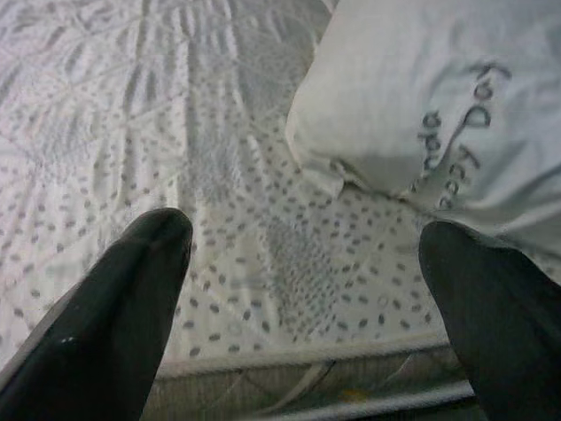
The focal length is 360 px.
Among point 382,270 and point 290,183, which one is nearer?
point 382,270

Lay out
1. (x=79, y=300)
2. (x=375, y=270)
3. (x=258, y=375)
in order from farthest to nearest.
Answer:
(x=375, y=270) → (x=258, y=375) → (x=79, y=300)

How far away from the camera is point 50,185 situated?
33.0 centimetres

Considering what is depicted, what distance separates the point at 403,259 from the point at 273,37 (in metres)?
0.406

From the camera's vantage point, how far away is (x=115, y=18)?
53.8 cm

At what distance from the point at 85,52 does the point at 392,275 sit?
0.471m

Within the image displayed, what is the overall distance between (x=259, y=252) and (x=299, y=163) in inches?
4.25

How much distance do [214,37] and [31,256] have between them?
1.296 feet

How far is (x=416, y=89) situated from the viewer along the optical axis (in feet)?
0.963

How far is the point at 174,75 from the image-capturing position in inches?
18.06

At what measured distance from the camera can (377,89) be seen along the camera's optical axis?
1.000 ft

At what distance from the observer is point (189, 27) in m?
0.542

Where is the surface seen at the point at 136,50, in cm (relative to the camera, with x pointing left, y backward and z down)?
(19.6, -48.8, -21.7)

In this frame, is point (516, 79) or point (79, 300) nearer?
point (79, 300)

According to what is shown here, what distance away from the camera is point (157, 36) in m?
0.516

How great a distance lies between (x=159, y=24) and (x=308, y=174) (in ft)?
1.209

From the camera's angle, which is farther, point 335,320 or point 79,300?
point 335,320

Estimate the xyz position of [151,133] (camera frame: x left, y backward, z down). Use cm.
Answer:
(13.9, -38.8, -8.3)

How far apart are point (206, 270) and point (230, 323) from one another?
49mm

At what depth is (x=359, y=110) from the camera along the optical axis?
0.311 m

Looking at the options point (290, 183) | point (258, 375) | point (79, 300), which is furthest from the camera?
point (290, 183)

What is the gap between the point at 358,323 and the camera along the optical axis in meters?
0.277

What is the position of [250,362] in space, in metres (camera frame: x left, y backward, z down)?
(0.021, -0.253, 0.108)
